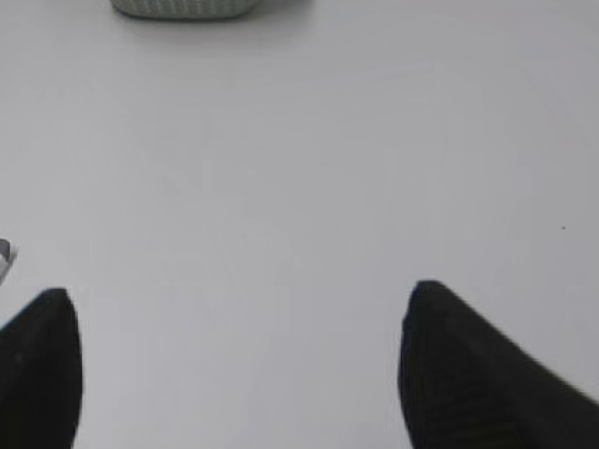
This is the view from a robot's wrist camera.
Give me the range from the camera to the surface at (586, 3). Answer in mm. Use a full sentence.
The surface at (586, 3) sits 518 mm from the camera.
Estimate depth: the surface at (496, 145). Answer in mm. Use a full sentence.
Along the camera's viewing axis, the surface at (496, 145) is 441 mm out.
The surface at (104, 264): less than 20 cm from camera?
no
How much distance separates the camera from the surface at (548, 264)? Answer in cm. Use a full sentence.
Seen from the camera, the surface at (548, 264) lies at a depth of 39.1 cm.
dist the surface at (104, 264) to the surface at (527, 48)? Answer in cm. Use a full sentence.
The surface at (527, 48) lies at a distance from the surface at (104, 264) of about 32.1 cm.
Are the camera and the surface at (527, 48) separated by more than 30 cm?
yes
